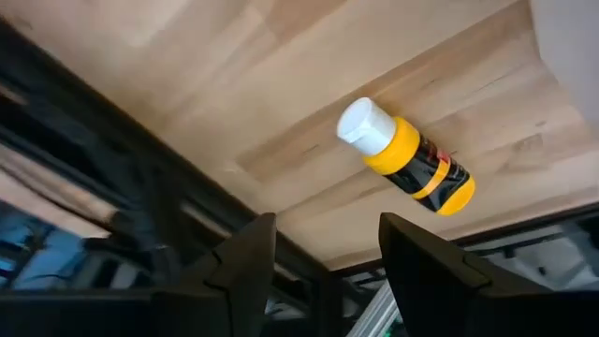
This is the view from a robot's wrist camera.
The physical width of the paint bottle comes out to 3.2 centimeters.
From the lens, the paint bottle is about 17.3 centimeters away.
